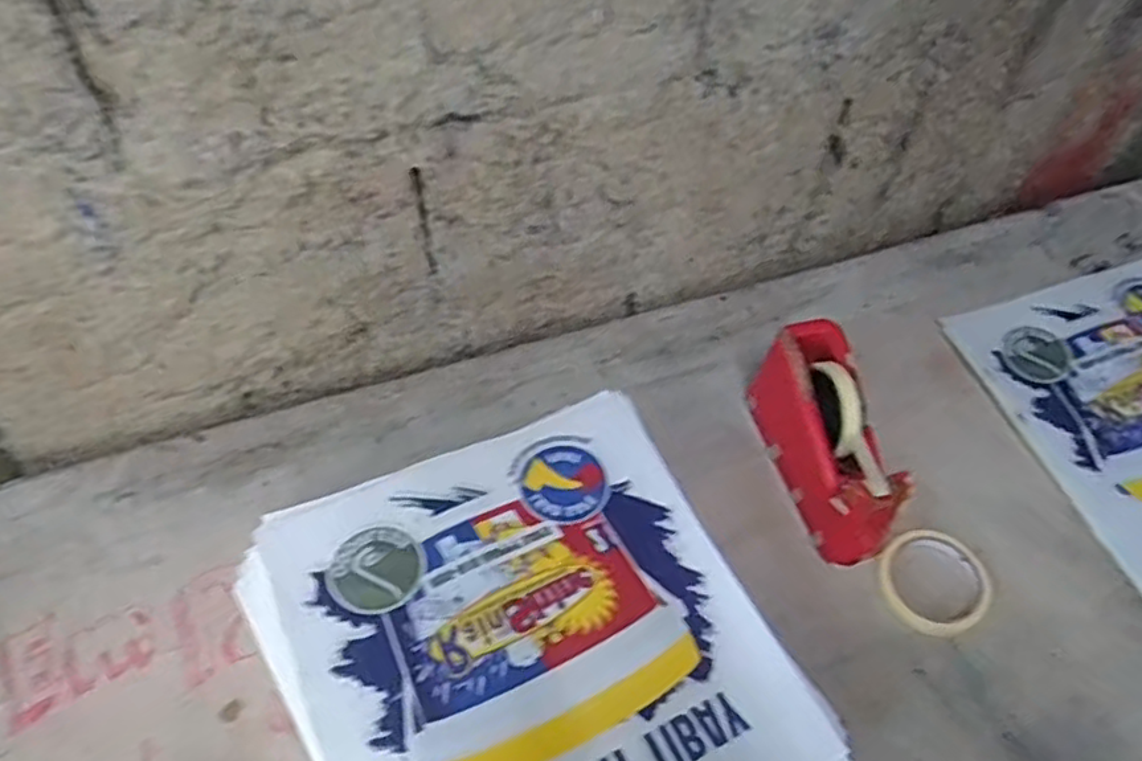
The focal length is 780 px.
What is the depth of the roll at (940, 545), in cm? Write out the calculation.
Edge pixels: (878, 583), (993, 583)
Real size ≈ 10.0 cm
Size in pixels = 993 − 878 = 115 px
Depth = focal length × real size ÷ size in pixels = 780 × 10.0 ÷ 115 = 67.8 cm
